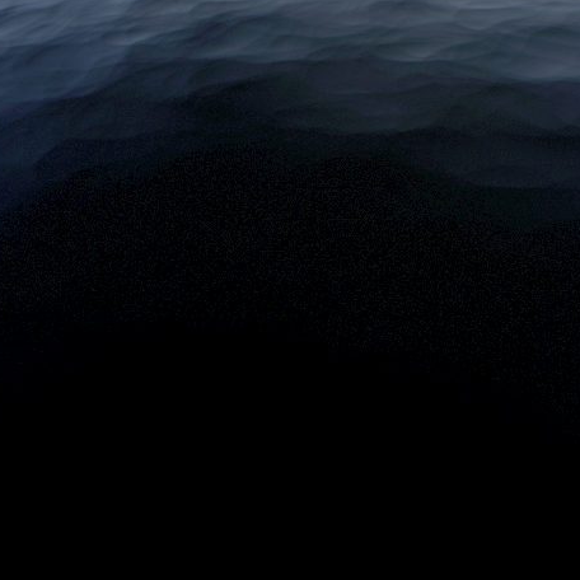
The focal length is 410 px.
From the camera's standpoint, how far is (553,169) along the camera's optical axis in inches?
717

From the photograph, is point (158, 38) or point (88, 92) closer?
point (88, 92)

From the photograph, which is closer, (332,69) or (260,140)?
(260,140)

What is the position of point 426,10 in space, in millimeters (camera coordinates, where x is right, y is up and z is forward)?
(9957, 20613, 28949)

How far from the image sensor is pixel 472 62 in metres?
24.0

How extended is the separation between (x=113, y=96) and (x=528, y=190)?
2284cm

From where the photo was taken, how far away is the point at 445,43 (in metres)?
25.7

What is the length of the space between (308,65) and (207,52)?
23.6 ft

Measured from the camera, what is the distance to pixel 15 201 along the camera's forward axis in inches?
704

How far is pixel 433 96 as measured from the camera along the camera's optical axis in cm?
2205

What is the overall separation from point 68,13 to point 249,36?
1735 cm

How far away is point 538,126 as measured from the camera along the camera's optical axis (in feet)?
65.9

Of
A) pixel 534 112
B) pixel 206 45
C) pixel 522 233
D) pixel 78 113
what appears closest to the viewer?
pixel 522 233

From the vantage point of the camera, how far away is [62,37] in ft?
94.7

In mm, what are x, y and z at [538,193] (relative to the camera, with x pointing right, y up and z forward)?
(10296, 4121, 17324)

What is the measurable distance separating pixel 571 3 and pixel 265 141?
86.8ft

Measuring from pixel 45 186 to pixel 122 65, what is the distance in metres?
12.4

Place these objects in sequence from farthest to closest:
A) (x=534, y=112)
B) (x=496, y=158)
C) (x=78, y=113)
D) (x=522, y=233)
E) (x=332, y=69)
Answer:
1. (x=332, y=69)
2. (x=78, y=113)
3. (x=534, y=112)
4. (x=496, y=158)
5. (x=522, y=233)

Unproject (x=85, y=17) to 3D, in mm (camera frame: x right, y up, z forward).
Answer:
(-16935, 22711, 31097)

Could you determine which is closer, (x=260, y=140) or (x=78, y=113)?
(x=260, y=140)

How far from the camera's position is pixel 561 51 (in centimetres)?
2459

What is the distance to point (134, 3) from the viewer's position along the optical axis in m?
32.5

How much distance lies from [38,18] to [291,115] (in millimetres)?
27031
